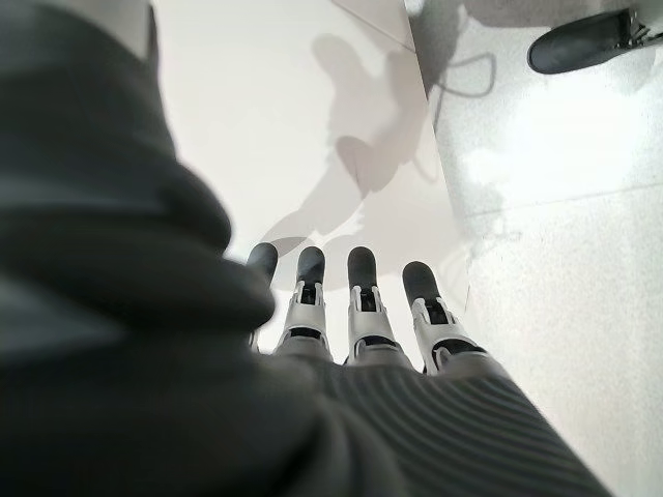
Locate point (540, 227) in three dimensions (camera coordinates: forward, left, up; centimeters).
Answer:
(51.1, -39.2, 4.0)

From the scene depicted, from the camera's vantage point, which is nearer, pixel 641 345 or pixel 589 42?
pixel 589 42

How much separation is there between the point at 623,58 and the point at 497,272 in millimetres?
351

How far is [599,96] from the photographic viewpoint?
0.43m

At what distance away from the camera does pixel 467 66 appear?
0.48 meters

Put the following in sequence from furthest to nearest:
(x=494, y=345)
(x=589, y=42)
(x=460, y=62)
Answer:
(x=494, y=345) > (x=460, y=62) > (x=589, y=42)

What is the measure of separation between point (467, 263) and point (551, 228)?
5.43 inches

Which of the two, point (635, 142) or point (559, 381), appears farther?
point (559, 381)

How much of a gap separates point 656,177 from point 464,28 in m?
0.35

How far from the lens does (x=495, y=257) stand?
1.812ft

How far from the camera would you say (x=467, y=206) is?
545 millimetres

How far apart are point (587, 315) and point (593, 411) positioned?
0.20 metres

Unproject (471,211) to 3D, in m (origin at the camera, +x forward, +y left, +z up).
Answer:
(0.545, -0.296, 0.070)

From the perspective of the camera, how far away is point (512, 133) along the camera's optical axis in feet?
1.60

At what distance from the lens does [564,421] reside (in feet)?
1.91

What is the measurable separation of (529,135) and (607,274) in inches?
10.22

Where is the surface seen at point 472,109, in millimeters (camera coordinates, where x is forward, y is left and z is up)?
(497, -272, 230)

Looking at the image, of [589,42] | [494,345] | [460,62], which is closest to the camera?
[589,42]

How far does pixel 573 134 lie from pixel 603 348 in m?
0.37

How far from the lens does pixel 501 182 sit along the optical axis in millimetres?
514

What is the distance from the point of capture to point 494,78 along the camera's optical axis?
47.3 centimetres

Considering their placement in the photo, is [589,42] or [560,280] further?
[560,280]

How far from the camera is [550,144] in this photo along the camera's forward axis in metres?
0.47
